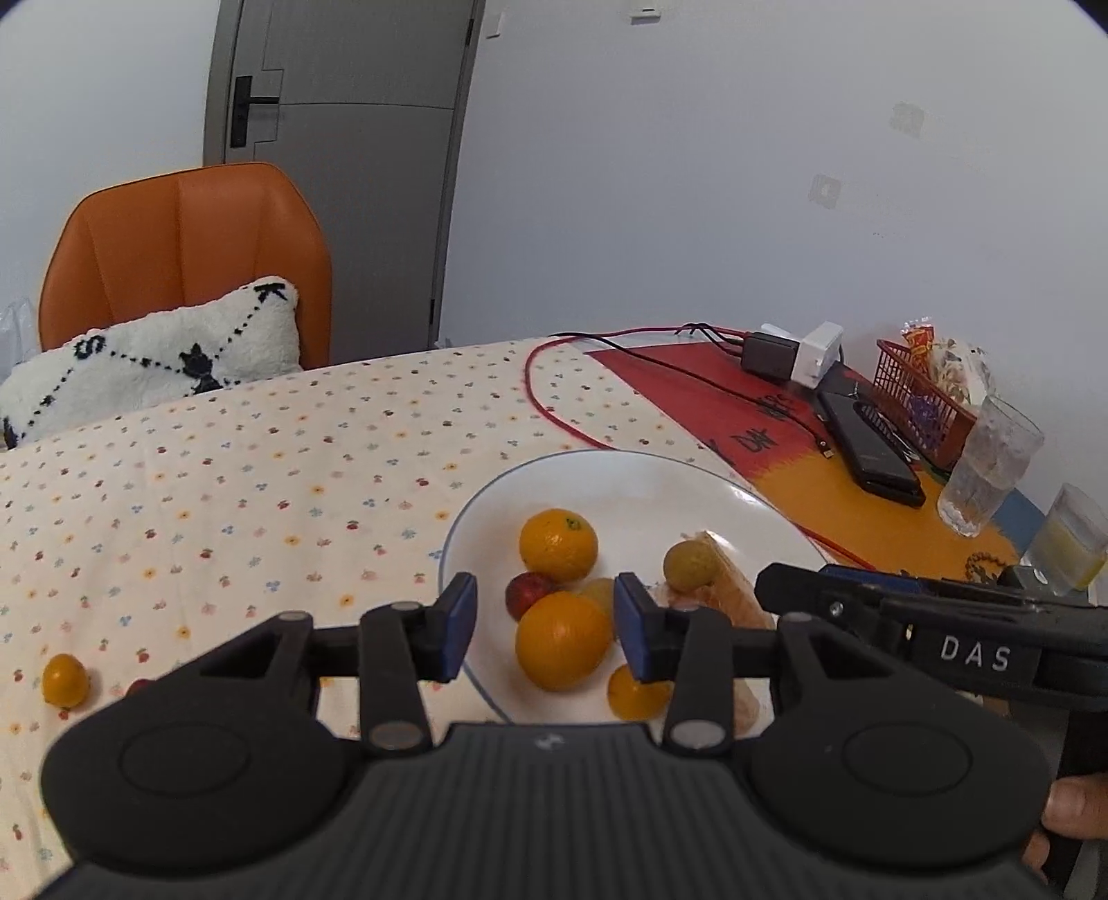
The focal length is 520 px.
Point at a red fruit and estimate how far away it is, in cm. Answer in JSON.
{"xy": [525, 588], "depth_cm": 22.8}
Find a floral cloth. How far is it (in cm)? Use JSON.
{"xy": [156, 532], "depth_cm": 23.3}
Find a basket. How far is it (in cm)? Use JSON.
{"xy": [906, 395], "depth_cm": 53.3}
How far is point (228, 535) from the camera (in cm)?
24.6
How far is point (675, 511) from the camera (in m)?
0.30
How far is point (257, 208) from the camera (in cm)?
62.4
